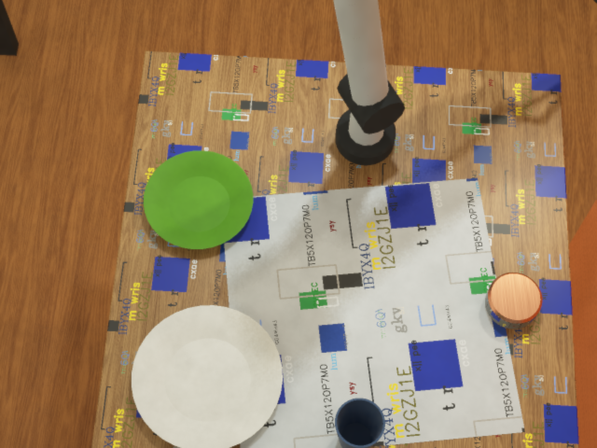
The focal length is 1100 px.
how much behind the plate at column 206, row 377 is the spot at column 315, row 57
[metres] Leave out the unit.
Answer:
1.33
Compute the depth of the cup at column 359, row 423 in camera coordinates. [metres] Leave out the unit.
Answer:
1.65
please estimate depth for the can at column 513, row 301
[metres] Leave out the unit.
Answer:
1.70
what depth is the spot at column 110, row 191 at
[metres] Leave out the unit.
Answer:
2.82
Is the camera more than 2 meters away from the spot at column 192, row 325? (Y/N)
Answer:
N
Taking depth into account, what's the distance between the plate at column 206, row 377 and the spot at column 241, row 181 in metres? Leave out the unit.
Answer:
0.33
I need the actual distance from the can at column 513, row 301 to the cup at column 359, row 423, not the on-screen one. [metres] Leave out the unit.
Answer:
0.31
